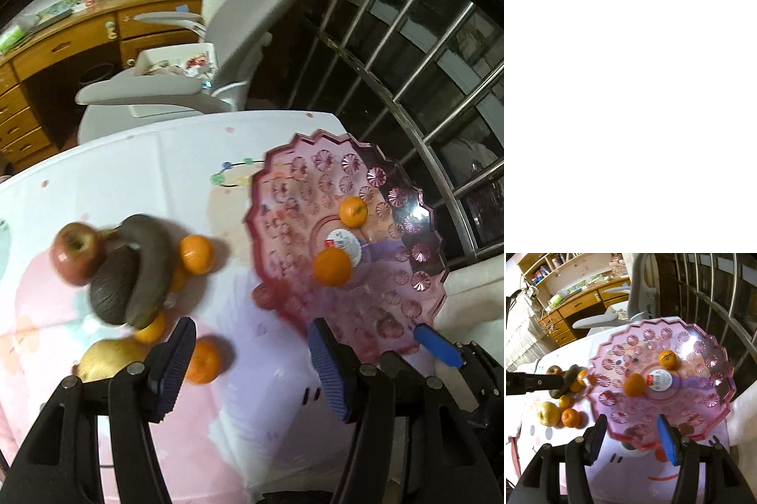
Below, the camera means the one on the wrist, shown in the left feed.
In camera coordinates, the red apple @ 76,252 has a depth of 18.3 cm.
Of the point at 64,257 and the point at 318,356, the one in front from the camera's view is the point at 318,356.
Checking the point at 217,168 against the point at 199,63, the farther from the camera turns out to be the point at 199,63.
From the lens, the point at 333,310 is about 24.2 cm away.
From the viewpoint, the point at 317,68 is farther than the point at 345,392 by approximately 48.0 cm.
